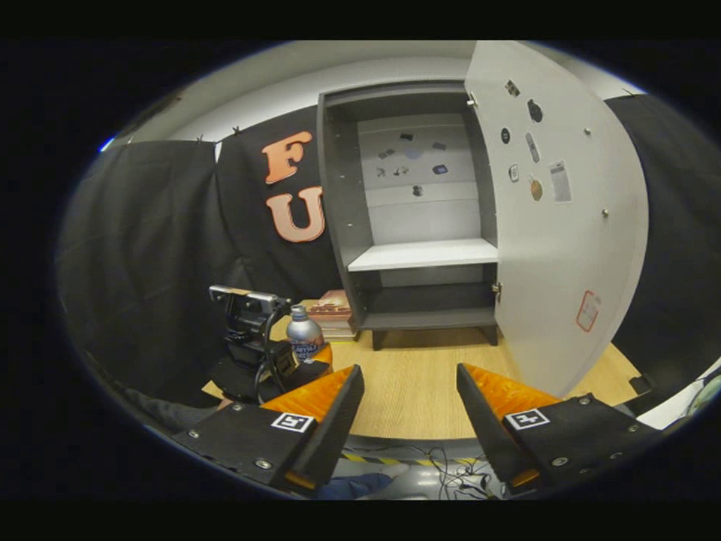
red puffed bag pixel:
no red puffed bag in view
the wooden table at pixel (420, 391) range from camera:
43 centimeters
